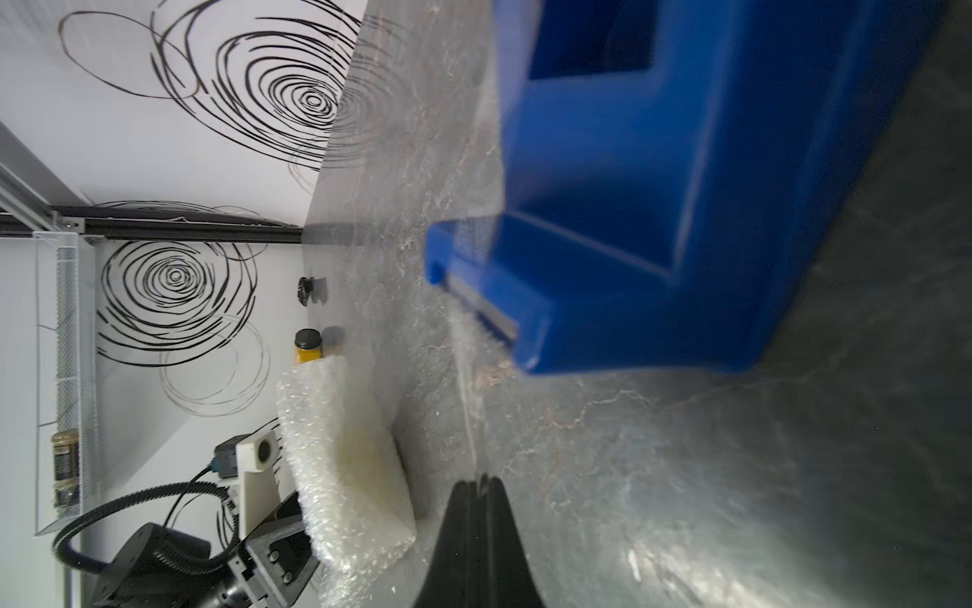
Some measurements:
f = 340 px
- Quick one: is the translucent bubble wrap under 200 millimetres wide? Yes or no?
- yes
- How far does the translucent bubble wrap lie from the point of view of this shot?
- The camera is 243 millimetres from the translucent bubble wrap.
